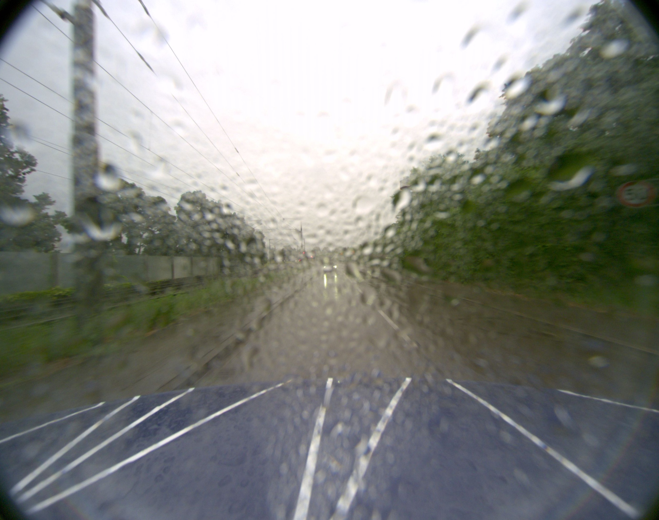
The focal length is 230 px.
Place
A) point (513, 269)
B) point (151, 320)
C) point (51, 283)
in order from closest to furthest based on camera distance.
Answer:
point (151, 320) < point (513, 269) < point (51, 283)

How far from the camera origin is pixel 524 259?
7638 millimetres

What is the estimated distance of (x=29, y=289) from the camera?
933 cm

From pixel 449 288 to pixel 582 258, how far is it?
17.5 feet

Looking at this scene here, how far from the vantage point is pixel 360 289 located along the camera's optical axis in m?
12.9

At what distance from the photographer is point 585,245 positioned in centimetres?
651

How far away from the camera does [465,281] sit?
37.2 ft

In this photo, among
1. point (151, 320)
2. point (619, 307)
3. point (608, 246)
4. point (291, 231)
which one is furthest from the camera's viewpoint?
point (291, 231)

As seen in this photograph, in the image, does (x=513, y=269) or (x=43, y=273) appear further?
(x=43, y=273)

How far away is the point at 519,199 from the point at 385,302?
223 inches

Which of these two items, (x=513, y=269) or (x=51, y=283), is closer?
(x=513, y=269)

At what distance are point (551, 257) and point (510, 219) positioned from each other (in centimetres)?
191

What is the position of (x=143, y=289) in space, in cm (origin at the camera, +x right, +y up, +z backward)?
(-1101, -159, -1358)

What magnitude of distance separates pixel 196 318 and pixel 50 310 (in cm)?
675

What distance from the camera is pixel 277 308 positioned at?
25.4 feet

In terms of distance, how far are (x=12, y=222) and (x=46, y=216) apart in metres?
1.70

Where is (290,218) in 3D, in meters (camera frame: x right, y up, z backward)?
(-5.85, 6.29, -33.36)

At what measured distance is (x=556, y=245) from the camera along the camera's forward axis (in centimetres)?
663

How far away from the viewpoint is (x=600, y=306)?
581 cm

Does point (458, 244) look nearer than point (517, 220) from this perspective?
No

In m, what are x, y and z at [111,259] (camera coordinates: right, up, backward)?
(-12.00, 0.16, -12.66)

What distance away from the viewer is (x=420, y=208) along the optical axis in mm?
34736

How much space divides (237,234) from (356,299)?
28.0 m
